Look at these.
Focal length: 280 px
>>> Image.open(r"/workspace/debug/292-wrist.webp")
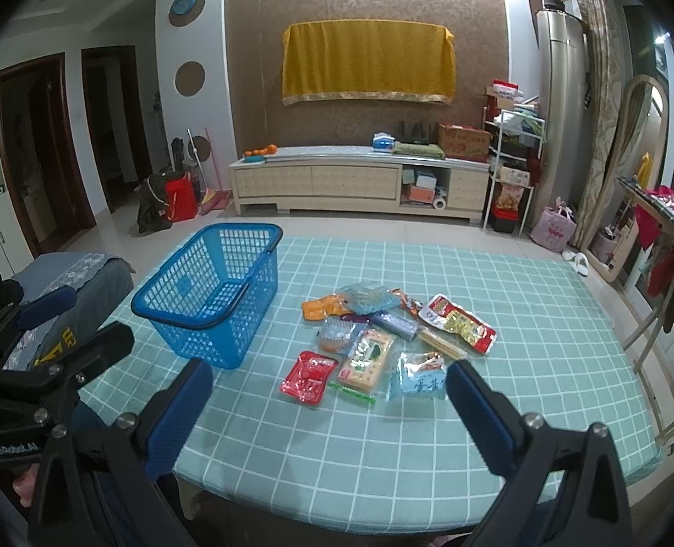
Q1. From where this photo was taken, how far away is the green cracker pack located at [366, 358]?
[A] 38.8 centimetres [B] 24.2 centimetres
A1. A

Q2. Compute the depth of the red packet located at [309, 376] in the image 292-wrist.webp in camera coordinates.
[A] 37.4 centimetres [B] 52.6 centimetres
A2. A

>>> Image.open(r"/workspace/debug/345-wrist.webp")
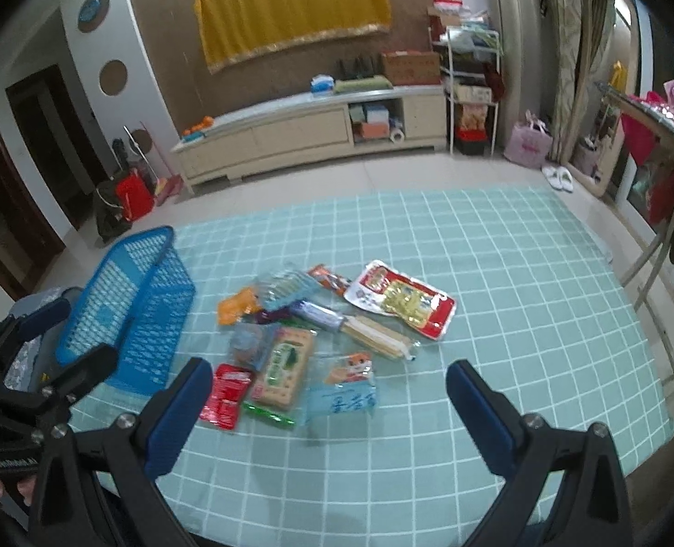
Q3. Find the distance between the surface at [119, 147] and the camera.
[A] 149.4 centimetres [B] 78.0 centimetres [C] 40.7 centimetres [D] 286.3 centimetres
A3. A

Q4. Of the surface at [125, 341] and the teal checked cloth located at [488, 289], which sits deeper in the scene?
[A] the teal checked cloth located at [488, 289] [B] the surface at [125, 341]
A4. A

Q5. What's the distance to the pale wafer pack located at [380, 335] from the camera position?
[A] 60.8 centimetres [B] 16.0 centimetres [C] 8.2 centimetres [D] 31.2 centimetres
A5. D

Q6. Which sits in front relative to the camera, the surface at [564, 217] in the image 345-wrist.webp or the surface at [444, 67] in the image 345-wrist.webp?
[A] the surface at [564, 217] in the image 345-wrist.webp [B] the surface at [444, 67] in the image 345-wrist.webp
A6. A

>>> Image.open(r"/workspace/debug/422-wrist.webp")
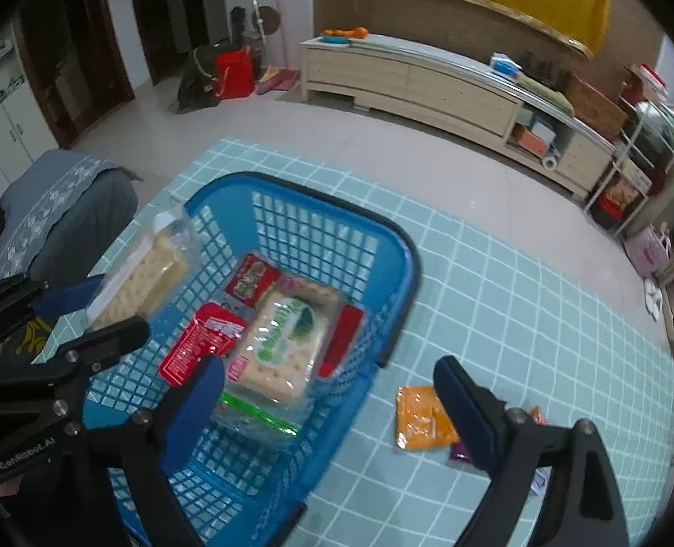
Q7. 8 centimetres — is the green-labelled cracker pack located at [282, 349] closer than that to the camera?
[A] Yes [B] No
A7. B

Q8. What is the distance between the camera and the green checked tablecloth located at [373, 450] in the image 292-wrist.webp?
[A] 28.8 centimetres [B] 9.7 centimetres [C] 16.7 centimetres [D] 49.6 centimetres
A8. A

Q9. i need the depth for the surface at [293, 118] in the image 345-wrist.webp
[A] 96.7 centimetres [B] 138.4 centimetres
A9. B

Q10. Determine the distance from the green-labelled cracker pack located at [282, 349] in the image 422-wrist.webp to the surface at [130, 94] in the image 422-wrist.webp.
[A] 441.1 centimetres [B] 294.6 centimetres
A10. B

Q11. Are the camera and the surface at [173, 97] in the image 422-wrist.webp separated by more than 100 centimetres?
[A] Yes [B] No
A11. A

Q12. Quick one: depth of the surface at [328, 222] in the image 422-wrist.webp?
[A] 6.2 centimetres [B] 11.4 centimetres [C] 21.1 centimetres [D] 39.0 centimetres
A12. C

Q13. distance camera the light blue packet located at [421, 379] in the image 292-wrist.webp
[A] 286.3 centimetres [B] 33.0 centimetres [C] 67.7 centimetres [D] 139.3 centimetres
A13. B

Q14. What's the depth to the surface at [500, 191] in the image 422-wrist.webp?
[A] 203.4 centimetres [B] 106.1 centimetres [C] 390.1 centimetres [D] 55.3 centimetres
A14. B

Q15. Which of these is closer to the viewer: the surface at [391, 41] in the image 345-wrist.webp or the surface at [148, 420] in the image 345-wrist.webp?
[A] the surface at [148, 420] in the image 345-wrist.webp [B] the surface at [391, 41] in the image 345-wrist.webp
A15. A

